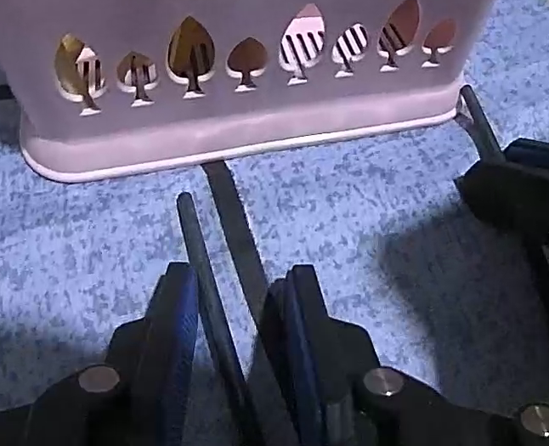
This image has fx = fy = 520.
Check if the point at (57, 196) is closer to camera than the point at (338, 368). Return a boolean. False
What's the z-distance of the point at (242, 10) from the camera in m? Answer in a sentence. The range from the camera to the point at (242, 10) is 0.110 m.
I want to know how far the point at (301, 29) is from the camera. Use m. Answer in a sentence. The z-distance from the camera to the point at (301, 29) is 0.120 m.
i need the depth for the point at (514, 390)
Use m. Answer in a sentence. The distance between the lens and the point at (514, 390) is 0.122 m.
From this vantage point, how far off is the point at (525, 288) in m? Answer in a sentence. In camera coordinates, the point at (525, 288) has a depth of 0.136 m.
